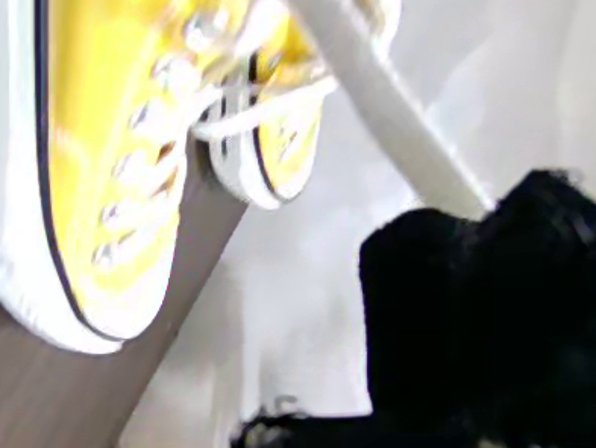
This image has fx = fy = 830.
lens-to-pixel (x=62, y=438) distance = 0.416 metres.
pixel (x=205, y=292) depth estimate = 0.610 metres.
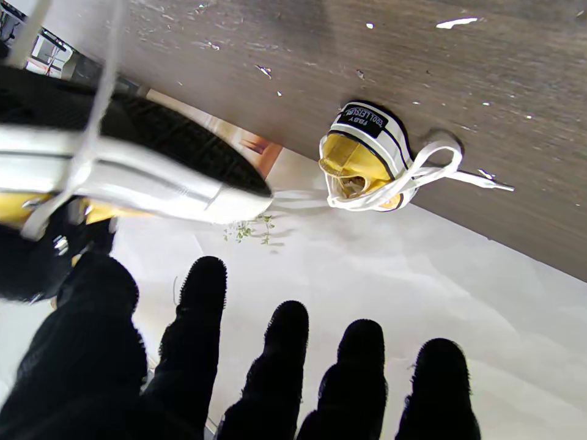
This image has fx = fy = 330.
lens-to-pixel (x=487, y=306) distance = 0.551 metres.
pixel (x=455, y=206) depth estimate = 0.485 metres.
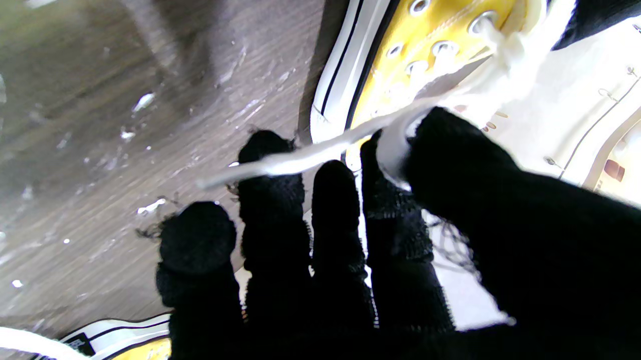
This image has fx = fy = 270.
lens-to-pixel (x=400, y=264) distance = 0.096 metres.
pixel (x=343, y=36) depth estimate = 0.140 metres.
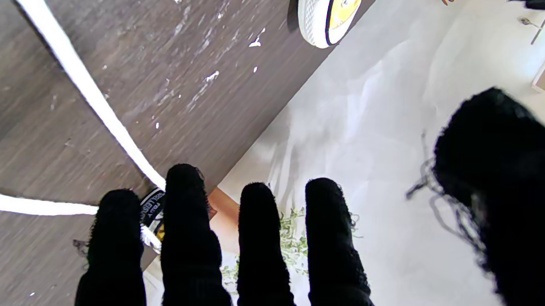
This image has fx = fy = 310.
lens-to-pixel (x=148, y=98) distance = 0.202 metres.
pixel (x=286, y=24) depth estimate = 0.340 metres.
